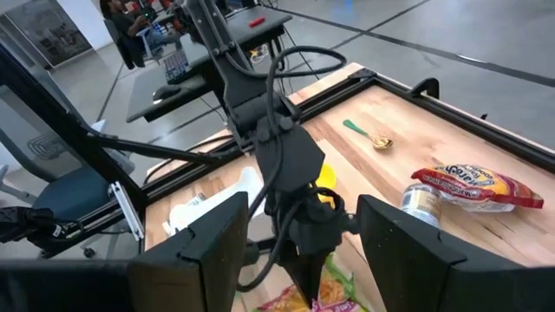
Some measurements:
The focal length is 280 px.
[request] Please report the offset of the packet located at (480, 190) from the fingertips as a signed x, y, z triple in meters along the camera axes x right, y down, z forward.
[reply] (0.270, 0.027, 0.275)
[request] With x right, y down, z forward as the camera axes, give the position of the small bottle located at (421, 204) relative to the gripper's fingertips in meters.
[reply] (0.206, 0.052, 0.312)
